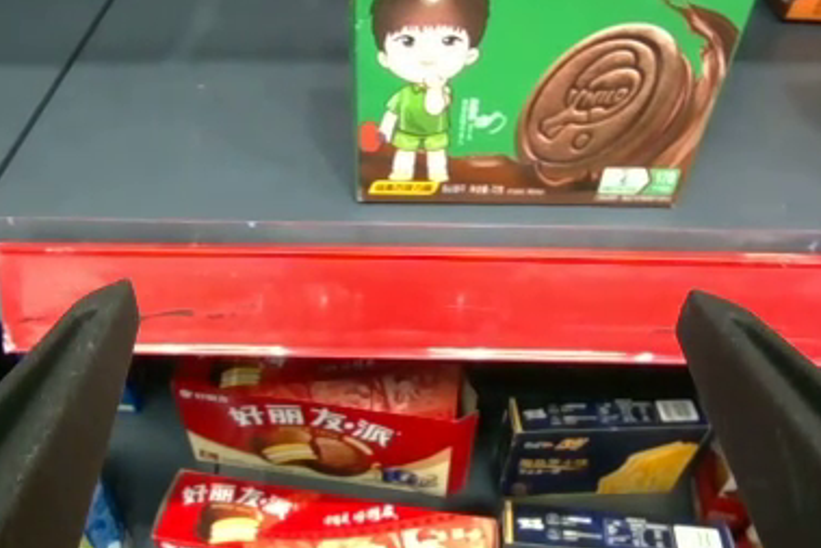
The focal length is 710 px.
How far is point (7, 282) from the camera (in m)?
0.265
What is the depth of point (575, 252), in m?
0.241
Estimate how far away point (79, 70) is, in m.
0.331
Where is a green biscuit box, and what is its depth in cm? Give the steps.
Pixel: (542, 48)
Endpoints: (356, 72), (726, 72)
Span in the image = 726 - 356 = 370 px
Real span ≈ 11.0 cm
Depth = focal length * real span / span in the image = 710 * 11.0 / 370 = 21.1 cm
